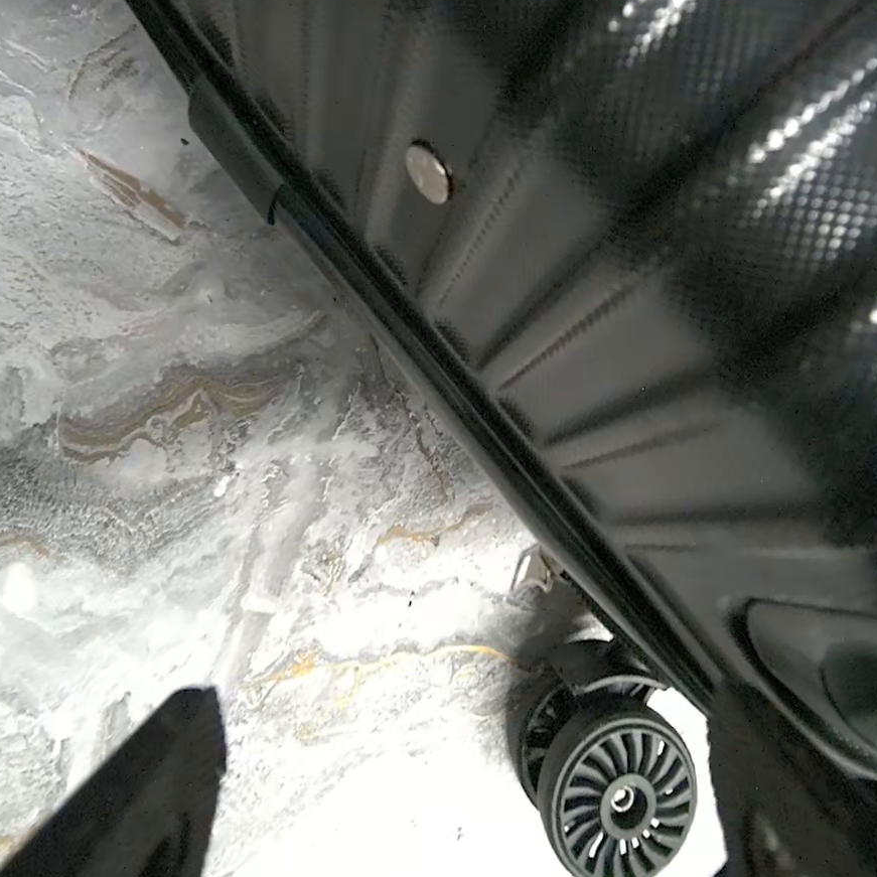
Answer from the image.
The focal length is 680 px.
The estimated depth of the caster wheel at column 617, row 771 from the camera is 22.4cm.
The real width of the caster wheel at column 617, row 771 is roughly 5.5cm.
